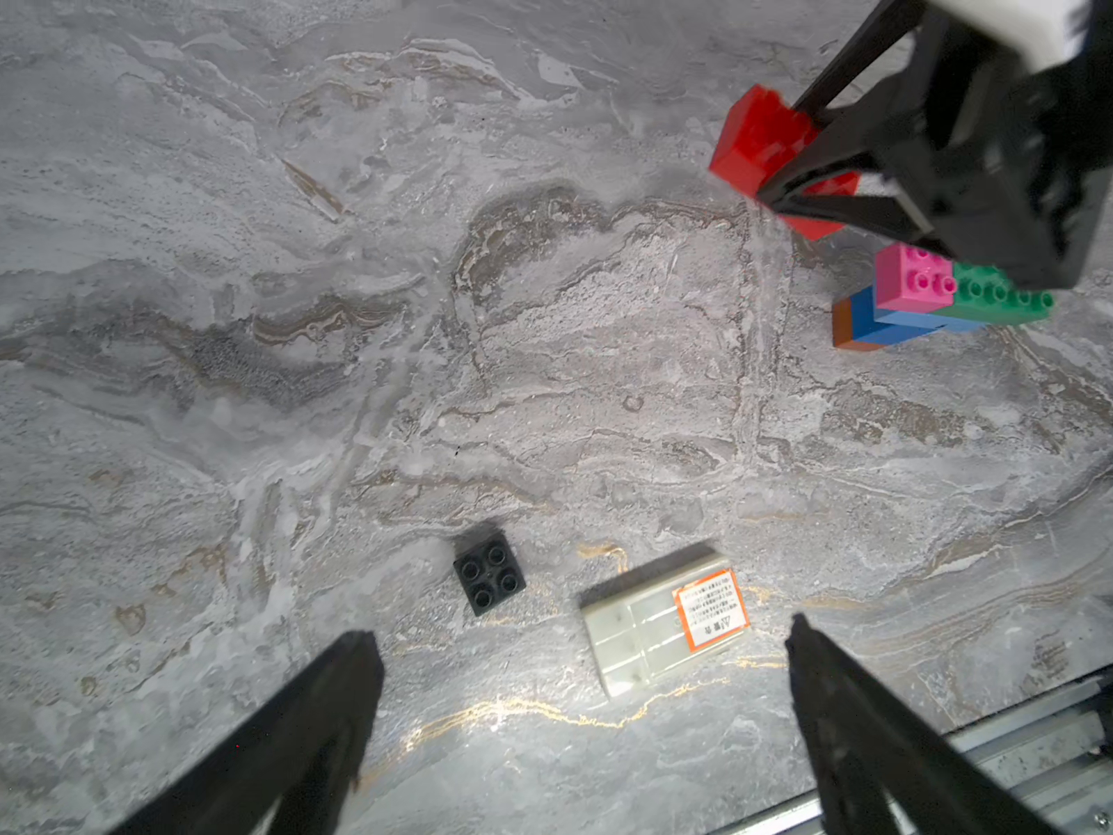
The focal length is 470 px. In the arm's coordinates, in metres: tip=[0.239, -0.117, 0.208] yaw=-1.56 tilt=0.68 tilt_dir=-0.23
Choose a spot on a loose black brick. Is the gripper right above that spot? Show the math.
Loose black brick: at (490, 571)
Going straight down, the gripper lands at: (526, 546)
Offset right in the picture ≈ -0.021 m
Offset up in the picture ≈ -0.011 m
Picture right, in the arm's axes = (cos(yaw), sin(yaw)) = (cos(-1.56), sin(-1.56)) = (0.011, -1.000)
Picture up, in the arm's axes = (-sin(yaw), cos(yaw)) = (1.000, 0.011)
Move = offset right × picture right + offset up × picture up = -0.021 × (0.011, -1.000) + (-0.011) × (1.000, 0.011) = (-0.011, 0.021) m
New position = tip + move = (0.239, -0.117) + (-0.011, 0.021) = (0.228, -0.096) m
Distance to move = √((-0.011)² + 0.021²) = 0.024 m
Lined up (within 0.02 m)? 0.024 ≥ 0.02, so no
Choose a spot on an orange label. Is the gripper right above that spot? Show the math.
Orange label: at (714, 610)
Going straight down, the gripper lands at: (526, 546)
Offset right in the picture ≈ 0.114 m
Offset up in the picture ≈ -0.036 m
Picture right, in the arm's axes = (cos(yaw), sin(yaw)) = (cos(-1.56), sin(-1.56)) = (0.011, -1.000)
Picture up, in the arm's axes = (-sin(yaw), cos(yaw)) = (1.000, 0.011)
Move = offset right × picture right + offset up × picture up = 0.114 × (0.011, -1.000) + (-0.036) × (1.000, 0.011) = (-0.035, -0.114) m
New position = tip + move = (0.239, -0.117) + (-0.035, -0.114) = (0.204, -0.231) m
Distance to move = √((-0.035)² + (-0.114)²) = 0.119 m
Lined up (within 0.02 m)? 0.119 ≥ 0.02, so no
